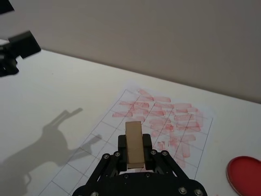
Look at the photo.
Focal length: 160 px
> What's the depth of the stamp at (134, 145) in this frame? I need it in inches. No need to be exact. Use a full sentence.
From the lens, the stamp at (134, 145) is about 6 in away.
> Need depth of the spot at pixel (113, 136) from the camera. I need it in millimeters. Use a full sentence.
The depth of the spot at pixel (113, 136) is 295 mm.
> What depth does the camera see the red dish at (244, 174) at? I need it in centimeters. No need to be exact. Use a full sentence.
From where the picture was taken, the red dish at (244, 174) is about 24 cm away.
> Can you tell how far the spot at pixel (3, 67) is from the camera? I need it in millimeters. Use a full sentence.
From the lens, the spot at pixel (3, 67) is about 149 mm away.
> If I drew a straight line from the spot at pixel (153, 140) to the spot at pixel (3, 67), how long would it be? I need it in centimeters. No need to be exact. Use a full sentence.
A string stretched from the spot at pixel (153, 140) to the spot at pixel (3, 67) would measure 23 cm.
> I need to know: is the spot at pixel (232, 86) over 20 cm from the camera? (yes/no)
Yes.
